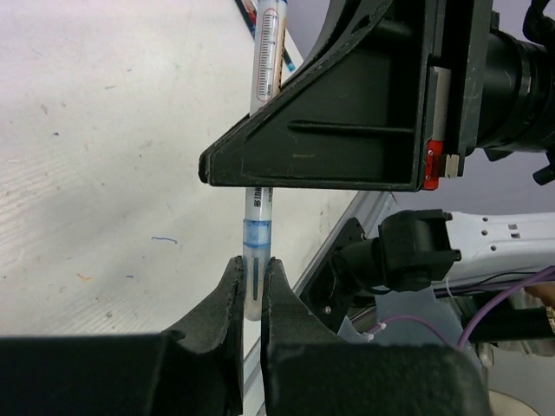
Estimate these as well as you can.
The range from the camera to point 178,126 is 341 mm.
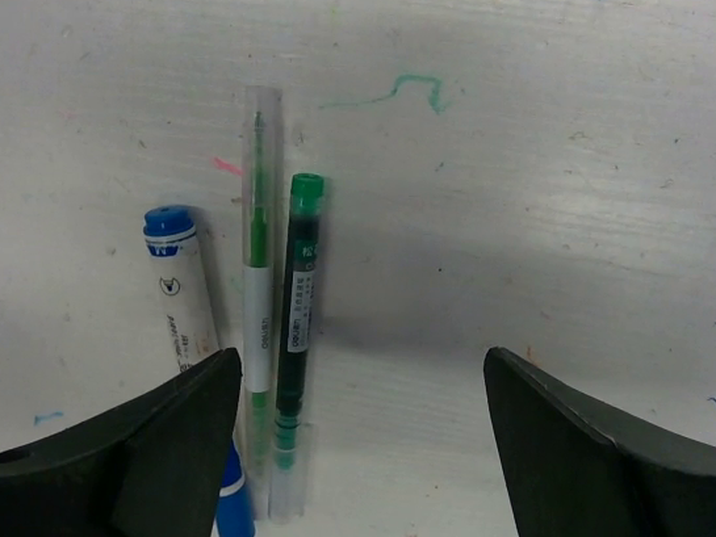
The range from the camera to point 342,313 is 173 mm.
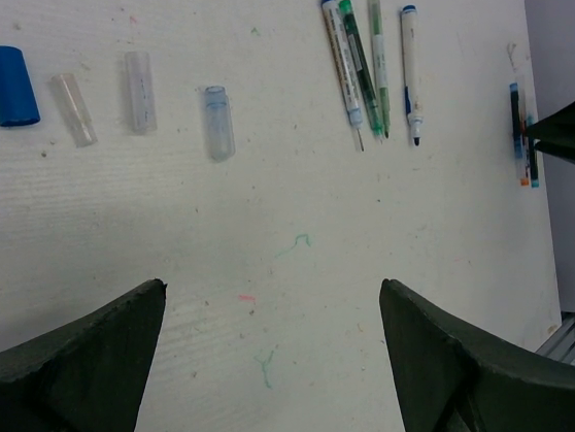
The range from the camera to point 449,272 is 420 mm.
